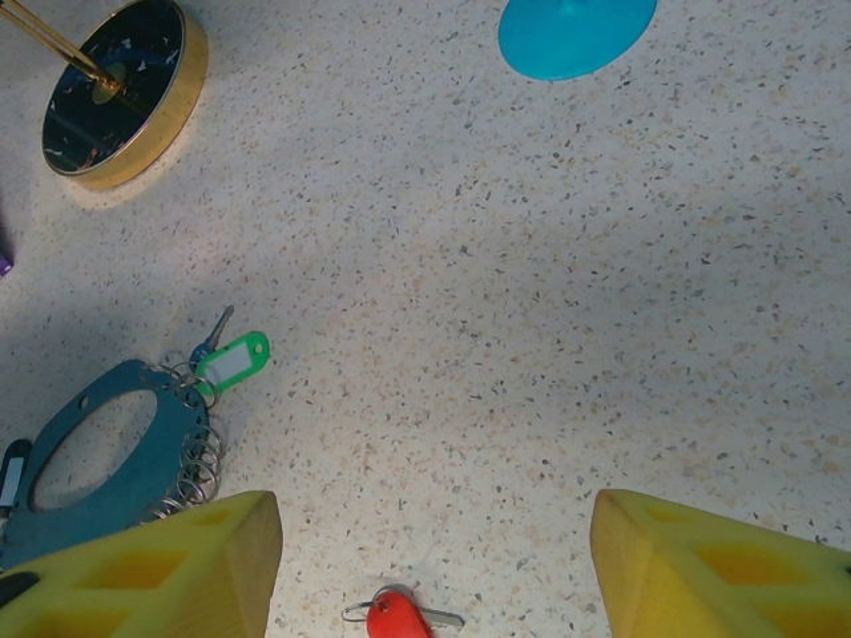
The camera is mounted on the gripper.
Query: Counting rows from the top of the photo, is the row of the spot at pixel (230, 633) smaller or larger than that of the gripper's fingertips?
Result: larger
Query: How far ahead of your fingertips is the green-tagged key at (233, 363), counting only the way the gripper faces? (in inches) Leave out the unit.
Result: 6.9
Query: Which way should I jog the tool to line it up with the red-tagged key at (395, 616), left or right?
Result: left
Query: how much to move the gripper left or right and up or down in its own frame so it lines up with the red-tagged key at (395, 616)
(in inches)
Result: 0.6 left, then 4.7 down
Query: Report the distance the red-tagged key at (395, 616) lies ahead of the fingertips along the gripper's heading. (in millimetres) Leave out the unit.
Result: 62
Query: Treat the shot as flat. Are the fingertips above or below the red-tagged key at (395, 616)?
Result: above
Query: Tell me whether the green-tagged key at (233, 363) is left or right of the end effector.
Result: left
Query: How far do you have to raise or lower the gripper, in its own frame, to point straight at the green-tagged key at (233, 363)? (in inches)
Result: 2.8 down
